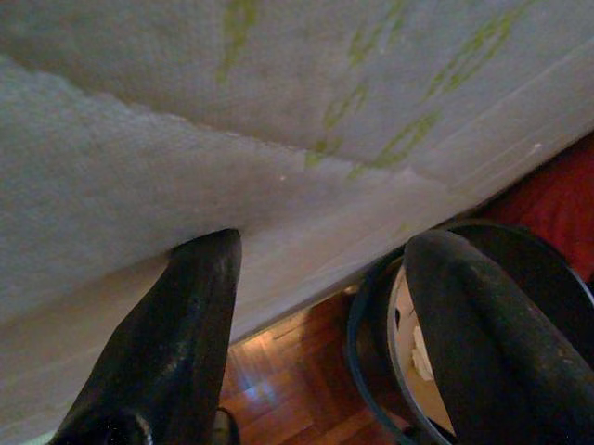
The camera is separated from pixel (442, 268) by 8.1 centimetres.
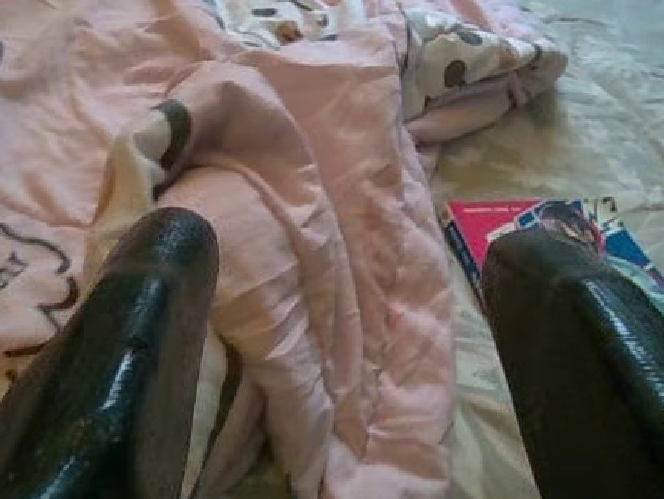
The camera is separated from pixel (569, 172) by 50.5 centimetres.
